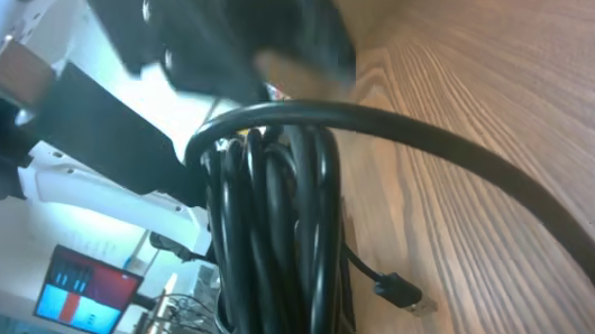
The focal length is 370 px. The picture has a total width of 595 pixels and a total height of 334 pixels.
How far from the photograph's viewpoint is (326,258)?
76 millimetres

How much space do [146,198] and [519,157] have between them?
33.3cm

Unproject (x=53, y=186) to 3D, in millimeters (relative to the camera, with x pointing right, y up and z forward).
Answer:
(-235, -19, 348)

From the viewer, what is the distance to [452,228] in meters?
0.321

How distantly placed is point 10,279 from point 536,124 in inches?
167.57

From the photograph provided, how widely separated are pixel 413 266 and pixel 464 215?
0.221 ft

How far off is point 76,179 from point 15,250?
3.739m

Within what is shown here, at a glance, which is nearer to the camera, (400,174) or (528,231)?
(528,231)

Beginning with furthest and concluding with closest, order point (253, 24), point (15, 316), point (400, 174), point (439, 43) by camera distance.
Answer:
point (15, 316) → point (439, 43) → point (400, 174) → point (253, 24)

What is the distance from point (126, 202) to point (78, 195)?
4.7cm

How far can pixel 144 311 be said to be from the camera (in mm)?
1789

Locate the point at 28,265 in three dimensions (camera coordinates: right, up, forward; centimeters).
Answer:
(-245.4, -89.7, 328.1)

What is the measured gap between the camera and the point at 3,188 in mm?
343

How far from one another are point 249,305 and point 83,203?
344 millimetres

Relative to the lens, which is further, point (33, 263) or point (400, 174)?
point (33, 263)

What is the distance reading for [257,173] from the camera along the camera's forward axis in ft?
0.291

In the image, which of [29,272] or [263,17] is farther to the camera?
[29,272]

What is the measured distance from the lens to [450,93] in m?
0.429

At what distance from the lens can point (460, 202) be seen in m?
0.328

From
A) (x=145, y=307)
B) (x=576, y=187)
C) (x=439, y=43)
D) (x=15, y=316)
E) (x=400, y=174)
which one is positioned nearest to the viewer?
(x=576, y=187)

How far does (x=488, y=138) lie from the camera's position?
13.25 inches

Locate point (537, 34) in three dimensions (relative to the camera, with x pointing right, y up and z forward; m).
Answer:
(0.229, 0.127, 0.346)

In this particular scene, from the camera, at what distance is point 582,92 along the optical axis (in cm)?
27.2
